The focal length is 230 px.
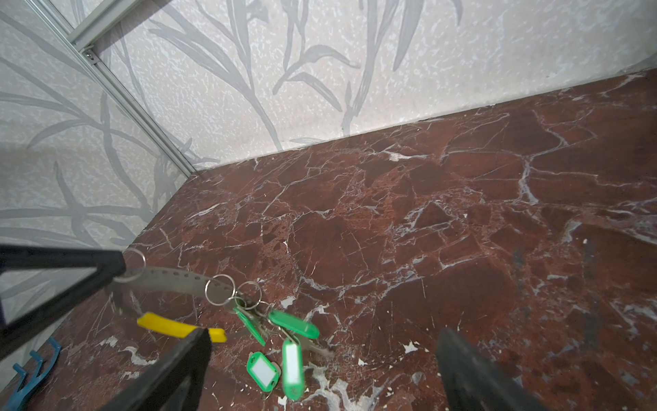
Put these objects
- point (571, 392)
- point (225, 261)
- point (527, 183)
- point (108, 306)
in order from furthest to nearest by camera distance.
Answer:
point (108, 306) > point (225, 261) > point (527, 183) > point (571, 392)

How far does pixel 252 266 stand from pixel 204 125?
0.502m

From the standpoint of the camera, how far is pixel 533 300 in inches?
8.27

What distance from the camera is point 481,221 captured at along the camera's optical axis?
27.8 cm

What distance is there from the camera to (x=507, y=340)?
7.86 inches

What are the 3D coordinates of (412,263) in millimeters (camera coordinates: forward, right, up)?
(278, 111, -64)

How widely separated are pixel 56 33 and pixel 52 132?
22.9 centimetres

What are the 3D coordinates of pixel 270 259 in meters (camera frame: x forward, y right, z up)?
(0.376, -0.081, -0.079)

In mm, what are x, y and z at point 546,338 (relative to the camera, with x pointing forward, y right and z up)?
(191, 188, -102)

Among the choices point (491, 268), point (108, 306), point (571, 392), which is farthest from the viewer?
point (108, 306)

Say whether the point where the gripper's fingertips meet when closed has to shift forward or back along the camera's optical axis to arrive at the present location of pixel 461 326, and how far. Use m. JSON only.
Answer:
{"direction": "forward", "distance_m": 0.124}

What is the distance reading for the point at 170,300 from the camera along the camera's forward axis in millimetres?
405

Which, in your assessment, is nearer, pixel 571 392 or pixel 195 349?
pixel 195 349

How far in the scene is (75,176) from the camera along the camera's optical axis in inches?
23.06

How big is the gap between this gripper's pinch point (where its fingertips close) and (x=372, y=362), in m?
0.171

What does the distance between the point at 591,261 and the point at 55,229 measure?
0.942m

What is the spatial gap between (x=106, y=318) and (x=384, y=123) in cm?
68.2

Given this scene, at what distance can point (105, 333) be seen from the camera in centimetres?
41.6

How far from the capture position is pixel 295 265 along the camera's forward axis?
13.62 inches

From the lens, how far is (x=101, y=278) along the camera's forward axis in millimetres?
161

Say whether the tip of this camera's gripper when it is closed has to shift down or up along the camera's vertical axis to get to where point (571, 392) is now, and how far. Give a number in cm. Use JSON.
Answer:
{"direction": "down", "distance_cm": 7.5}

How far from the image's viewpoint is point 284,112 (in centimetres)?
58.9

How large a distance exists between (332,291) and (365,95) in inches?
15.76

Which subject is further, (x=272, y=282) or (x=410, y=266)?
(x=272, y=282)

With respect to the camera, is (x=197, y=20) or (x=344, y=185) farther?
(x=197, y=20)

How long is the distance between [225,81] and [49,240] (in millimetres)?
541

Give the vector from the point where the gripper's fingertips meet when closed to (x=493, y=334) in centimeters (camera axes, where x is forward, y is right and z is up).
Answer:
(11.1, 15.6, -5.6)
